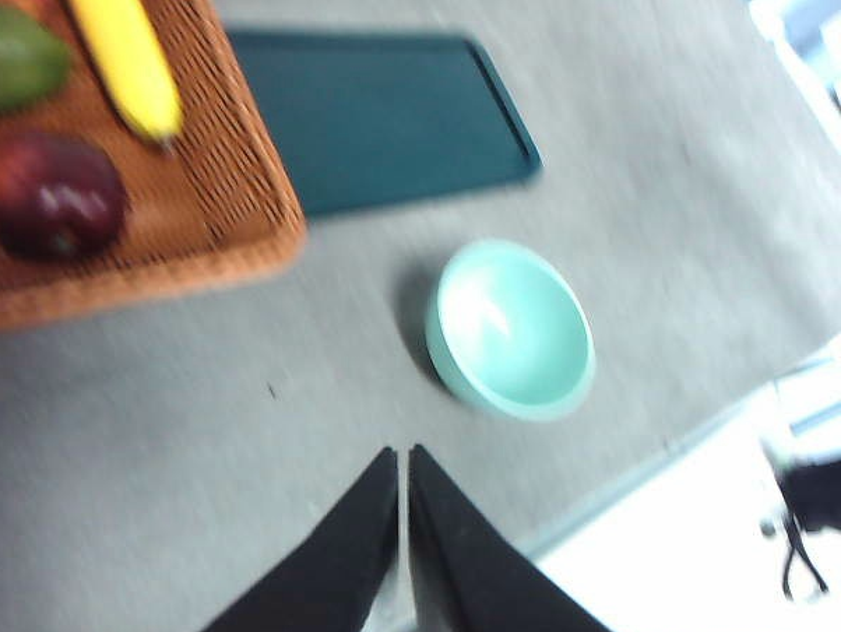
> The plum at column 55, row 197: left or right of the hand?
left
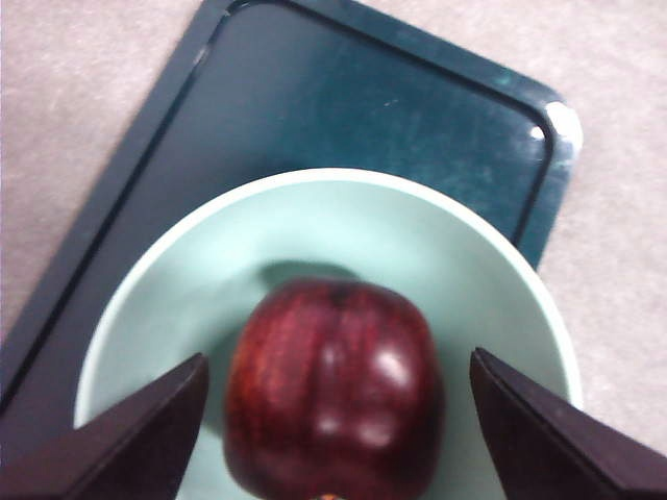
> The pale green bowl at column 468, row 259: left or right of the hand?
right
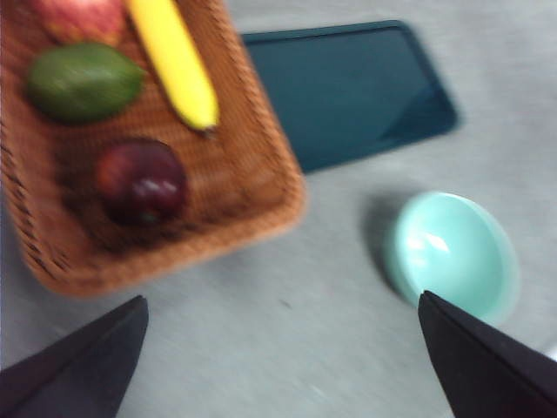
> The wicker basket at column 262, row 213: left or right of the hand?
left
